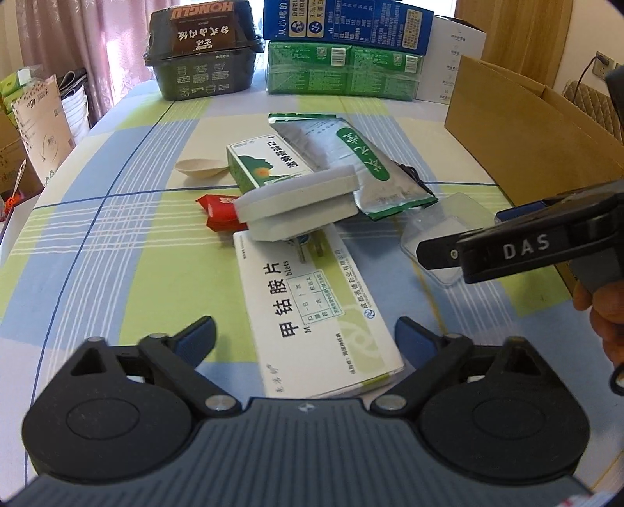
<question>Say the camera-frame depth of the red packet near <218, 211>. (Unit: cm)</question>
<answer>20.6 cm</answer>
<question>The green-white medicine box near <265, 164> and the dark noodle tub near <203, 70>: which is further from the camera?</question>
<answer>the dark noodle tub</answer>
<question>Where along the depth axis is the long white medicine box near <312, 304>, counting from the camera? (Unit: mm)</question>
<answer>159 mm</answer>
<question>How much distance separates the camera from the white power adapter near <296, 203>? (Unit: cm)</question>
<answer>14.6 cm</answer>
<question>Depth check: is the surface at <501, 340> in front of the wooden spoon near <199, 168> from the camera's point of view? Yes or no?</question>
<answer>yes</answer>
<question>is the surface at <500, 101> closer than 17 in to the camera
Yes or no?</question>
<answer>yes</answer>
